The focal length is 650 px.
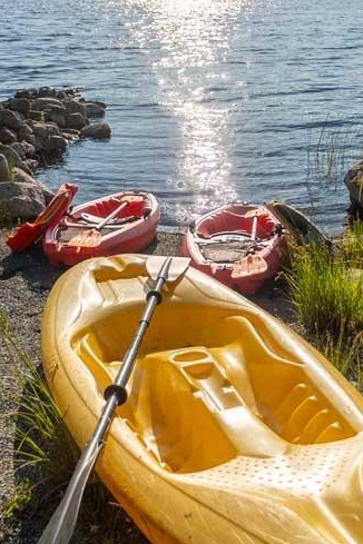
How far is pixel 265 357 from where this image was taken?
3.00 m

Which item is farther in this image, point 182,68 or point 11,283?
point 182,68

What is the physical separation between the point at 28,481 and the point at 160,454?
22.8 inches

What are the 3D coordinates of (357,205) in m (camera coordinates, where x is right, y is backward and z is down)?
(2.25, -8.14, -0.86)

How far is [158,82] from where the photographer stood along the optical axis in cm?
1947

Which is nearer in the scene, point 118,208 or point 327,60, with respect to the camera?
point 118,208

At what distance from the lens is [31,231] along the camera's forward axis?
5.79m

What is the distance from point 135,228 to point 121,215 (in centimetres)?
59

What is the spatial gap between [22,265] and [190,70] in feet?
56.1

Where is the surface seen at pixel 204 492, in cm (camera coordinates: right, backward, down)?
(7, -209, 68)

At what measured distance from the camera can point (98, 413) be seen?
2.64 metres

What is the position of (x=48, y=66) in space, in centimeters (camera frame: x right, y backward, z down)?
(-447, -2172, -696)

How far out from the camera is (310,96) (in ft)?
54.0

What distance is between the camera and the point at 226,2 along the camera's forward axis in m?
60.7

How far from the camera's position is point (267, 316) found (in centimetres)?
329

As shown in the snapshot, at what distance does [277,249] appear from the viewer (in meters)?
5.26

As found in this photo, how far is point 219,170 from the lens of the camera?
10586 millimetres

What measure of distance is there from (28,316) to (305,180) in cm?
624

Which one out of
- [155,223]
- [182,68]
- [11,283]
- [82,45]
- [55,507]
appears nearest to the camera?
[55,507]

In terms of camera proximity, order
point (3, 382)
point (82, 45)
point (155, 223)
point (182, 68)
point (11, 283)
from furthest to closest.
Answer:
point (82, 45) → point (182, 68) → point (155, 223) → point (11, 283) → point (3, 382)

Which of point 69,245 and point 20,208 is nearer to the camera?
point 69,245

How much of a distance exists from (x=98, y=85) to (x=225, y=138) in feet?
25.6

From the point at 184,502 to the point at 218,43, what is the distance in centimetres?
2865
